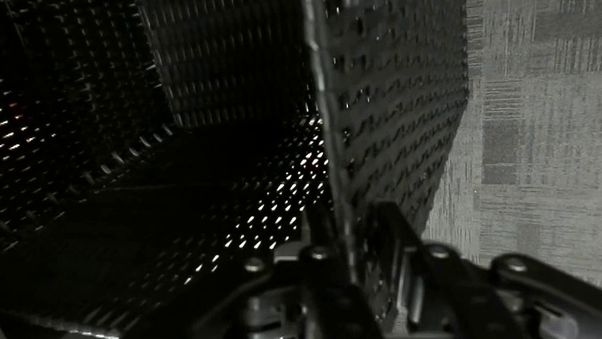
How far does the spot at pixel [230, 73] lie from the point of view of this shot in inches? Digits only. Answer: 17.7
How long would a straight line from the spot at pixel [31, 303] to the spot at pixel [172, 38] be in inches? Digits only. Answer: 11.7
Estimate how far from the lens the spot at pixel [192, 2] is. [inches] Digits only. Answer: 17.0
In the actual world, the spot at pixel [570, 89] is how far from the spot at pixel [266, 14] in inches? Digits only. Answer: 42.1
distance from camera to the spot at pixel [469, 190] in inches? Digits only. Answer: 56.1
